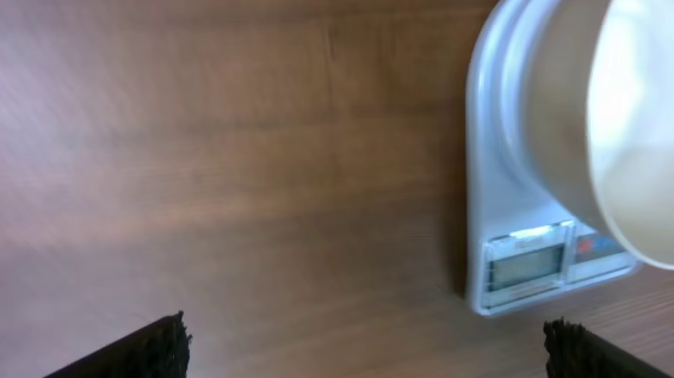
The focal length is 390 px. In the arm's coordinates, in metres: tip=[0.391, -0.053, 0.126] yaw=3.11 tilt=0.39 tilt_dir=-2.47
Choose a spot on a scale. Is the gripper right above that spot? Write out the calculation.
Scale: pixel (540, 255)
Going straight down, the gripper lands at: (303, 213)
Offset right in the image ≈ 0.159 m
Offset up in the image ≈ -0.036 m
Image right, in the arm's axes = (cos(yaw), sin(yaw)) = (cos(3.11), sin(3.11)) = (-1.000, 0.032)
Image up, in the arm's axes = (-sin(yaw), cos(yaw)) = (-0.032, -1.000)
Move = offset right · image right + offset up · image up = 0.159 · (-1.000, 0.032) + (-0.036) · (-0.032, -1.000) = (-0.158, 0.041) m
Goal = tip + move = (0.391, -0.053) + (-0.158, 0.041) = (0.233, -0.012) m
Length of the move = √((-0.158)² + 0.041²) = 0.163 m
Lined up (within 0.02 m)? 0.163 ≥ 0.02, so no
